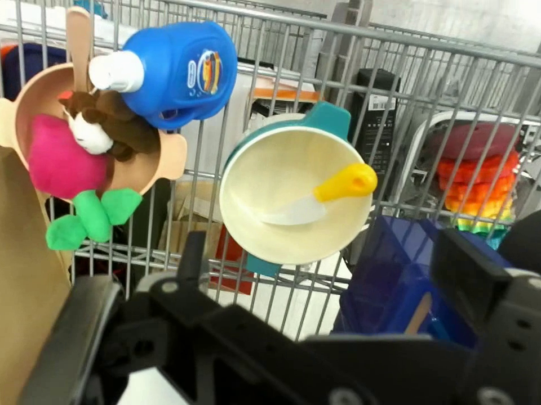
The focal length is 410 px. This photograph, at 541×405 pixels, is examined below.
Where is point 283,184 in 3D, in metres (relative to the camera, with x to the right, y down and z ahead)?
(0.011, -0.016, 0.368)

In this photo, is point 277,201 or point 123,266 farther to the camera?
point 123,266

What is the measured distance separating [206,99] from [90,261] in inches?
9.55

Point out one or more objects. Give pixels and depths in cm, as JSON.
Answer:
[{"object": "yellow handle", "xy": [346, 182], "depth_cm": 32.2}]

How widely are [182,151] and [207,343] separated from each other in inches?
9.95

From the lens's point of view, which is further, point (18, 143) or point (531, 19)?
point (531, 19)

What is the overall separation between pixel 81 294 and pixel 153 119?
0.20m

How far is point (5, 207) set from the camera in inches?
13.35

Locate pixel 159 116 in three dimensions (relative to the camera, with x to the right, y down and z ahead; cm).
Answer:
(-7.8, -6.0, 28.4)

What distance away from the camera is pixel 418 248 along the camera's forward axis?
1.120 ft

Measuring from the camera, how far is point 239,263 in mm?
450

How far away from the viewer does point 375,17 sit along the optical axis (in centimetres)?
100.8

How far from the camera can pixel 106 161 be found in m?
0.33

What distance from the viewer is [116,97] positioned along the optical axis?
0.932ft

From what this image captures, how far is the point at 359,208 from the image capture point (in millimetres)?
344

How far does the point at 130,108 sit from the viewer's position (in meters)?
0.28

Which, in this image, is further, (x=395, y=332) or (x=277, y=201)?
(x=277, y=201)

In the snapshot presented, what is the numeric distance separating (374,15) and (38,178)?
923 mm
